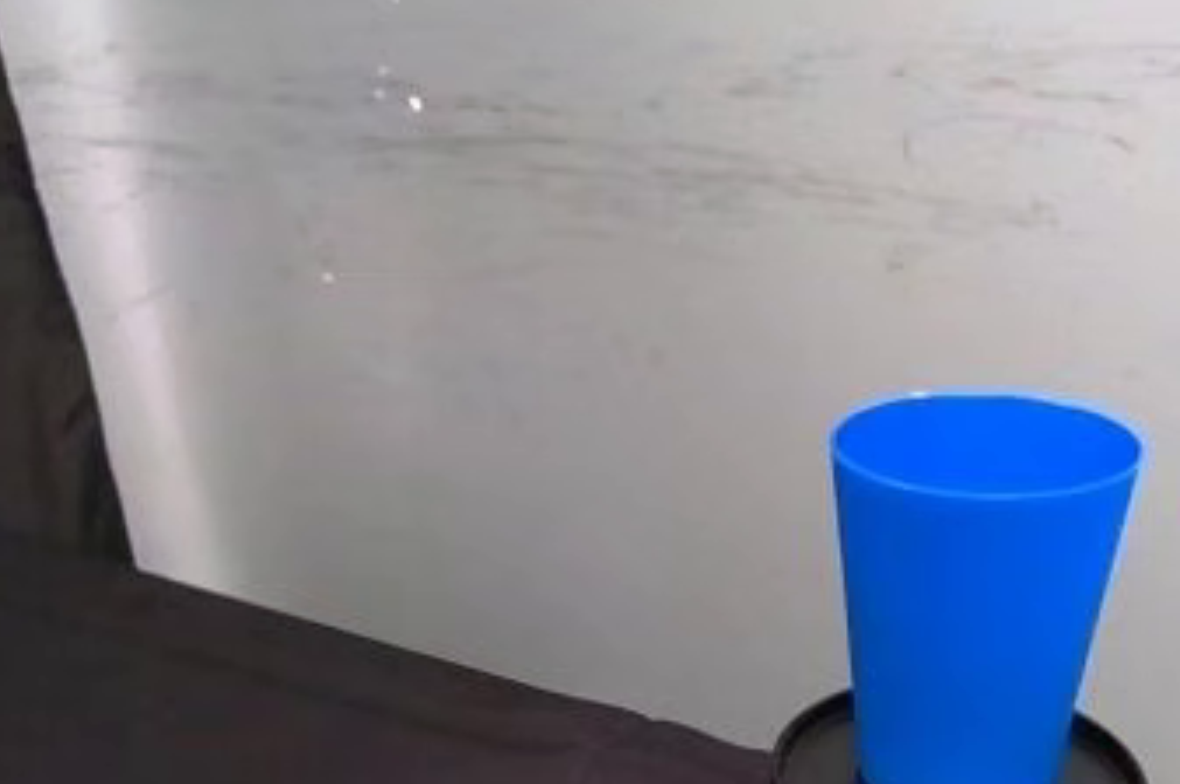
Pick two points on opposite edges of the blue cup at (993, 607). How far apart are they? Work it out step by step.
Physical size ≈ 5.1 cm
Opposite edges: (849, 607), (1101, 607)
Size in pixels = 1101 - 849 = 252 px
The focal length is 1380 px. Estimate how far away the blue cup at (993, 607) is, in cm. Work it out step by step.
Distance from the camera = focal length × physical size / size in pixels = 1380 × 5.1 / 252 = 27.9 cm
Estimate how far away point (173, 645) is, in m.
0.595
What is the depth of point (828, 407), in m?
0.760
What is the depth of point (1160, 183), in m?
0.626
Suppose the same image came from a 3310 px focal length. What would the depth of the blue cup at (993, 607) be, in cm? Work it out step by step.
Distance from the camera = focal length × physical size / size in pixels = 3310 × 5.1 / 252 = 67.0 cm
